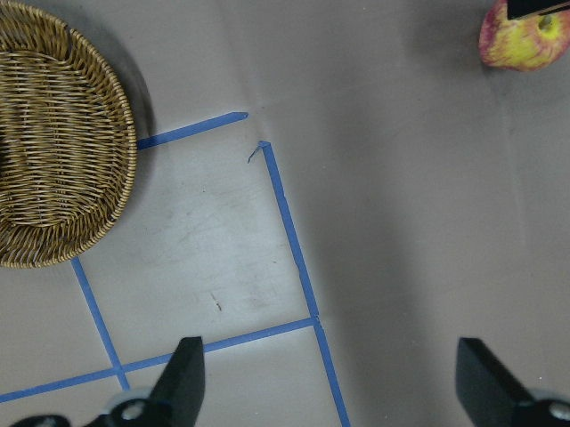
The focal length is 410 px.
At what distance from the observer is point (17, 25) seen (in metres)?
0.373

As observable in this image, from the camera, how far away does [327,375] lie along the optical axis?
1.525 feet

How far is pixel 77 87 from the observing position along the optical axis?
0.402m

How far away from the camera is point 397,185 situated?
0.423 m

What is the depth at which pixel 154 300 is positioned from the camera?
0.450 metres

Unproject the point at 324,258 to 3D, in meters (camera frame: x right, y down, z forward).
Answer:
(0.039, 0.046, 0.439)

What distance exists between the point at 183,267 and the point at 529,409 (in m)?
0.377

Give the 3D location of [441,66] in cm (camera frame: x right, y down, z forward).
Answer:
(14.9, -14.5, 40.1)

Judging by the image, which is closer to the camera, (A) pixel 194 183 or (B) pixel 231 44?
(B) pixel 231 44

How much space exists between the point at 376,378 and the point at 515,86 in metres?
0.340

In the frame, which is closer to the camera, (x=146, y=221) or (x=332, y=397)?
(x=146, y=221)

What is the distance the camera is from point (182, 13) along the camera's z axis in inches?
15.47

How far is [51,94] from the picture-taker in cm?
40.4

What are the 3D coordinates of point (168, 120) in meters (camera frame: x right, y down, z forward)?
(-0.118, -0.094, 0.412)

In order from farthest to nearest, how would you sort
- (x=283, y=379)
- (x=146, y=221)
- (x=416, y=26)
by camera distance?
(x=283, y=379) > (x=146, y=221) > (x=416, y=26)

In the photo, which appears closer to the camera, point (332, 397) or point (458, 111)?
point (458, 111)

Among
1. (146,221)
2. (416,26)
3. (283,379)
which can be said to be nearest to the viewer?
(416,26)

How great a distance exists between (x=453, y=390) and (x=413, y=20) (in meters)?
0.399

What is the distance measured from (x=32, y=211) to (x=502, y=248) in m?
0.493

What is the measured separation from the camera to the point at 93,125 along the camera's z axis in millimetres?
408

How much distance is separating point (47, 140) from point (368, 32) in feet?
1.094

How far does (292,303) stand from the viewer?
44.9 cm

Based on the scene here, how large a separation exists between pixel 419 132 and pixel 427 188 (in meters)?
0.057
